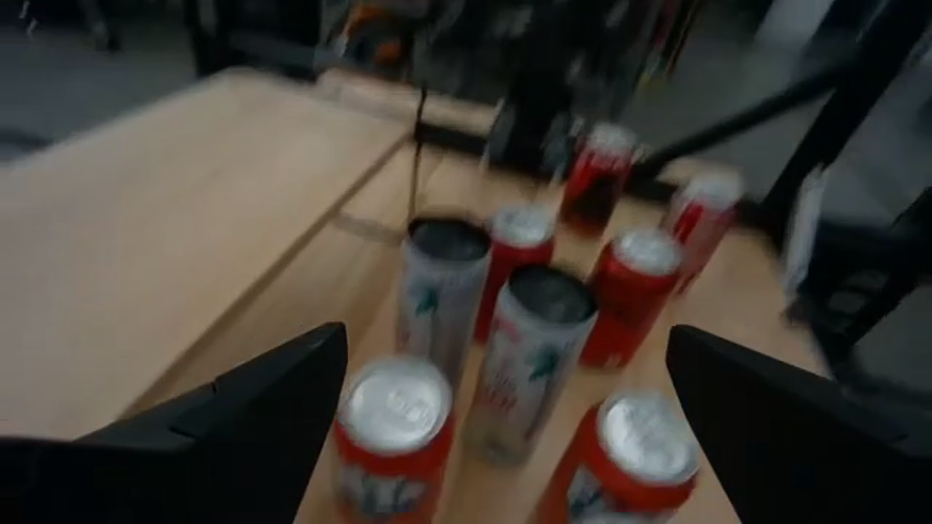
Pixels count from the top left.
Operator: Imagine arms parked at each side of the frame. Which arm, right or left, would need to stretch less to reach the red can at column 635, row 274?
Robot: right
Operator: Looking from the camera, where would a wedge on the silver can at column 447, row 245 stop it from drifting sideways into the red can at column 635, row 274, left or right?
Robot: right
